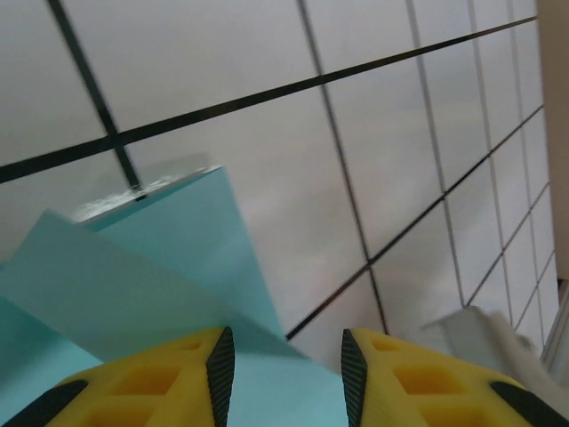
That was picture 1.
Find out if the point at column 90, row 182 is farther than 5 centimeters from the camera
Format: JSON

{"result": true}

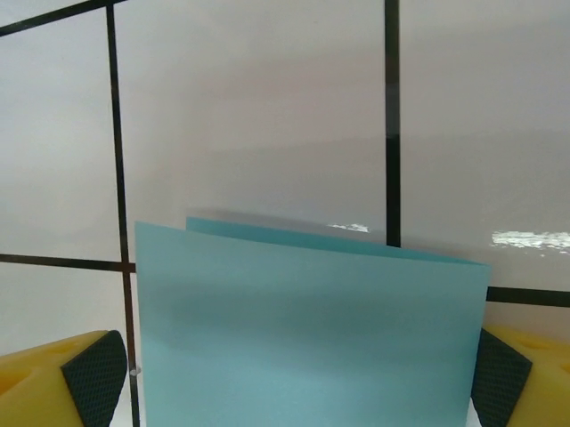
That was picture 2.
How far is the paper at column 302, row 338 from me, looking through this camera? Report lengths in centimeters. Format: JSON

{"result_cm": 10.6}

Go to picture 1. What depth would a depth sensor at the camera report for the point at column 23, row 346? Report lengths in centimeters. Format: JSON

{"result_cm": 9.3}

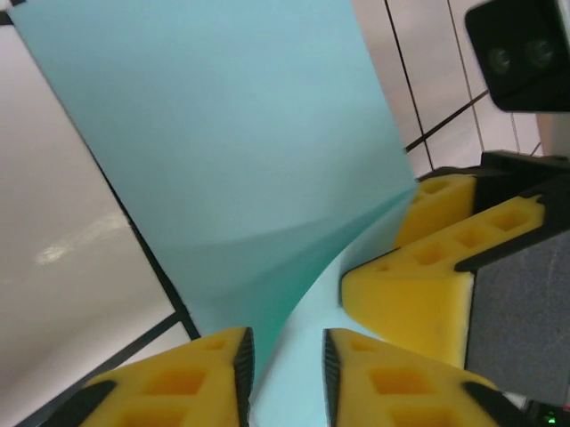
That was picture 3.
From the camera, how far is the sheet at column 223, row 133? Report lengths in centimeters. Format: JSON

{"result_cm": 13.3}

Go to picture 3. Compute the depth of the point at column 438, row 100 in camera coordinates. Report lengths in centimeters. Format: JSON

{"result_cm": 26.2}

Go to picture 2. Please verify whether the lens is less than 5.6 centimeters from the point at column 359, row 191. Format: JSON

{"result": false}

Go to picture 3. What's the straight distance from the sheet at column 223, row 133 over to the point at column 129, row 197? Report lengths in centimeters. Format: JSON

{"result_cm": 4.2}

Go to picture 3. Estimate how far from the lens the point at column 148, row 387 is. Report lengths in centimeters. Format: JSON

{"result_cm": 6.5}

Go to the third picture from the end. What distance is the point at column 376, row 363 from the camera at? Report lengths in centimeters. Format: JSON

{"result_cm": 7.0}

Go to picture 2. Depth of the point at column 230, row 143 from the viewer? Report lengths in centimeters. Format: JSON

{"result_cm": 11.5}

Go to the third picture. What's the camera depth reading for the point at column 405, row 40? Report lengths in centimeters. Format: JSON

{"result_cm": 23.4}

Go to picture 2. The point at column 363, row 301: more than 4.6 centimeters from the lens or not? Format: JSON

{"result": true}

